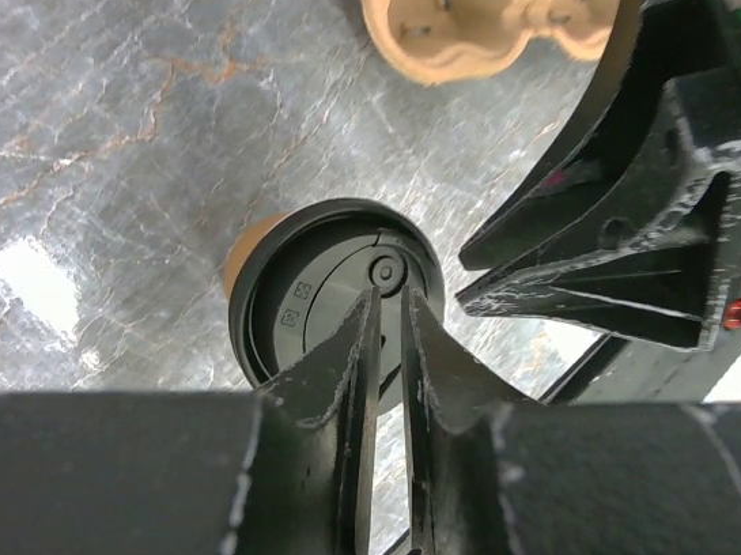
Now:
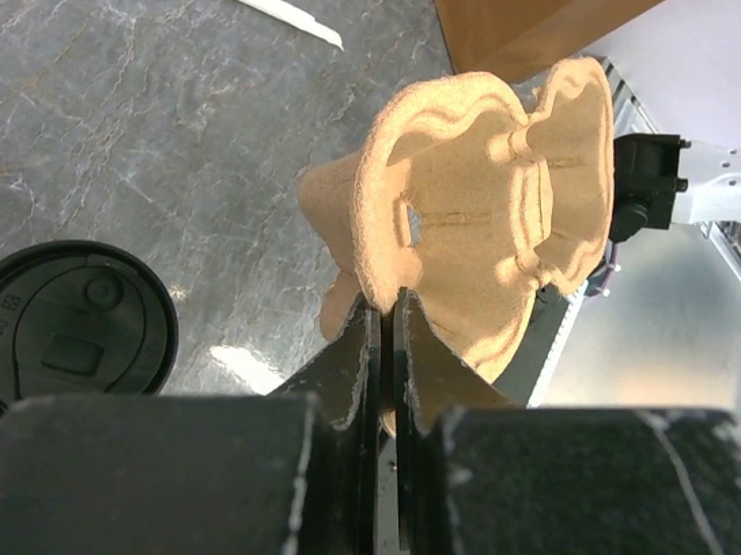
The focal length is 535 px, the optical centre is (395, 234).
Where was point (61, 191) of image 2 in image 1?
[308, 99]
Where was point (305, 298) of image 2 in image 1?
hidden
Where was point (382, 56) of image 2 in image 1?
hidden
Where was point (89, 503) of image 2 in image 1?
on the gripper
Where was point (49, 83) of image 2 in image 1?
out of view
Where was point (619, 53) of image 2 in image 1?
out of view
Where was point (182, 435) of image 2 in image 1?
on the gripper
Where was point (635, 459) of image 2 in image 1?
on the gripper
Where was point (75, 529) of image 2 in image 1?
on the gripper
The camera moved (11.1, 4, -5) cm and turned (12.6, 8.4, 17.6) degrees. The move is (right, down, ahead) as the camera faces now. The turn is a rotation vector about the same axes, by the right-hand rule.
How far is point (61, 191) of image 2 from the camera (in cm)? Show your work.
Same point in image 1: (308, 99)
Lens distortion: small
Without the rotation = (308, 99) rotated by (-12.6, -8.4, -17.6) degrees = (209, 260)
Parallax in x = 209 - 61 = 148 px
Pixels from centre = 209 - 395 = -186 px
Depth = (focal length * move right - pixels from centre * move ahead) / parallax = (535 * 11.1 - (-186) * (-5)) / 148 = (5938.5 - 930) / 148 = 5008.5 / 148 = 33.8 cm
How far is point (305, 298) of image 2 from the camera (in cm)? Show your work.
Same point in image 1: hidden, so can't triangulate
Estimated depth ~ 40.8 cm
